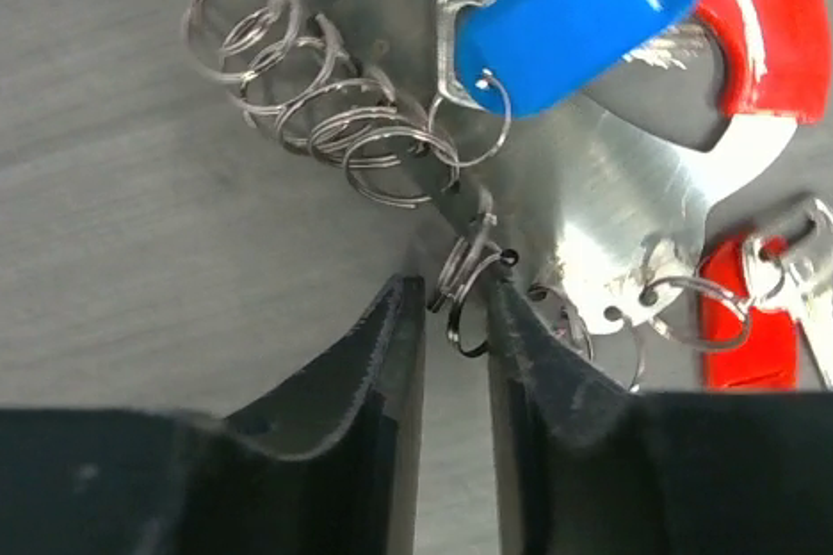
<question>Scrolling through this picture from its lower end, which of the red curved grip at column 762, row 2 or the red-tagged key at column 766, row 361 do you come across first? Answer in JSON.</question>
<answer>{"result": "the red-tagged key"}</answer>
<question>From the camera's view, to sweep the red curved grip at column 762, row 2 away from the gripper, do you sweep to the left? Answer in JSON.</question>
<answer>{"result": "no"}</answer>
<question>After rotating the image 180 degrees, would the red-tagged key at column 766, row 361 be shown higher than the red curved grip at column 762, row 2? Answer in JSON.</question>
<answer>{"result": "yes"}</answer>
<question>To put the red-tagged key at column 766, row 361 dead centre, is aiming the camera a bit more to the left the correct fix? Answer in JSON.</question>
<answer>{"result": "no"}</answer>
